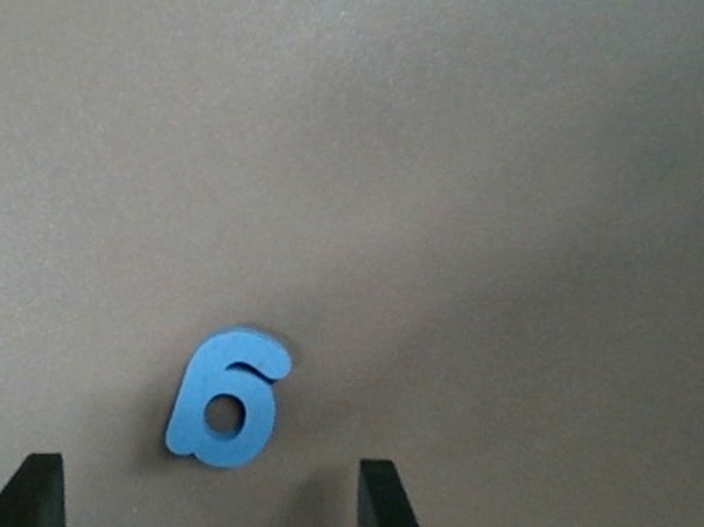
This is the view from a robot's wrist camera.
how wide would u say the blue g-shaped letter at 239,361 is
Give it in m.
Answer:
0.023m
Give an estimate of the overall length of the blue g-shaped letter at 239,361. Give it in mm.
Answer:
34mm
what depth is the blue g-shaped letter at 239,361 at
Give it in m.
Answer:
0.169m
